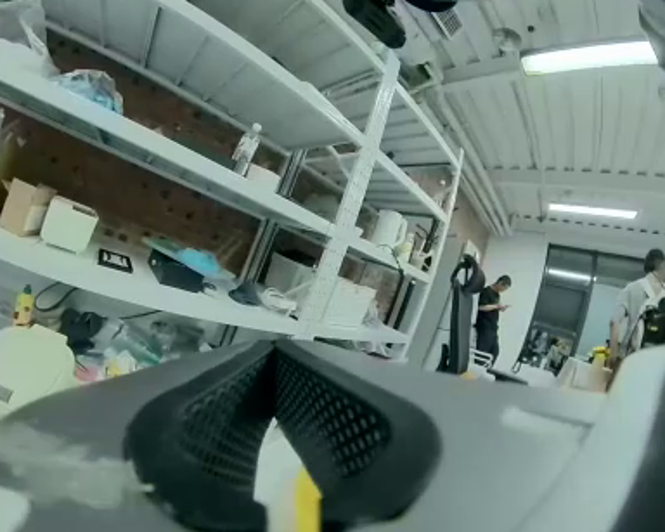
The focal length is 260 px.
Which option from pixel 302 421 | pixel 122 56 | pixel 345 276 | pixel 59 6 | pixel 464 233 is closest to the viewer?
pixel 302 421

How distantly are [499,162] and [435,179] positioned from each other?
112.2cm

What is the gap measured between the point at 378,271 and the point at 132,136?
2.192 meters

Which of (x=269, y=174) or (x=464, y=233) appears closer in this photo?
(x=269, y=174)

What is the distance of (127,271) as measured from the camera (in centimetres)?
64.1

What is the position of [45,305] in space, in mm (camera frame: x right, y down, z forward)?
(-1109, 238, 676)

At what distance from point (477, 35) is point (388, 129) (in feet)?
3.754

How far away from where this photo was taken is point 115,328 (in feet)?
2.893

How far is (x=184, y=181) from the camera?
41.97 inches

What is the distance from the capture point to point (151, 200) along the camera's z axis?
1030 millimetres

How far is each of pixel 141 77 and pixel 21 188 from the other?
33.86 inches

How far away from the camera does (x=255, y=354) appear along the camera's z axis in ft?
0.338

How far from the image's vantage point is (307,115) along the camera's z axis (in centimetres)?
96.2

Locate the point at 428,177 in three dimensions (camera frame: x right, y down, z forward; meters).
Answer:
(1.085, -0.924, 2.796)

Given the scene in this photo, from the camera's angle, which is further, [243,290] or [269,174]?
[243,290]

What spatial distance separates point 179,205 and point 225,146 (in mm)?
420

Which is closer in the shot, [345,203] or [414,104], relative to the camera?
[345,203]

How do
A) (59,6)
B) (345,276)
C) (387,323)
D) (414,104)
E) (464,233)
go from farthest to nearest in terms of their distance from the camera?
(464,233) > (387,323) > (345,276) > (414,104) > (59,6)

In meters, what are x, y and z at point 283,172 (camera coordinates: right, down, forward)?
(-0.277, -0.546, 1.450)

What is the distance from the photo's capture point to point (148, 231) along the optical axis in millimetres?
1064

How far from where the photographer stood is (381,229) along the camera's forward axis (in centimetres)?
153.0

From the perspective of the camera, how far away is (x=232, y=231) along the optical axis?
4.541ft

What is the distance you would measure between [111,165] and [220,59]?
70.9 centimetres
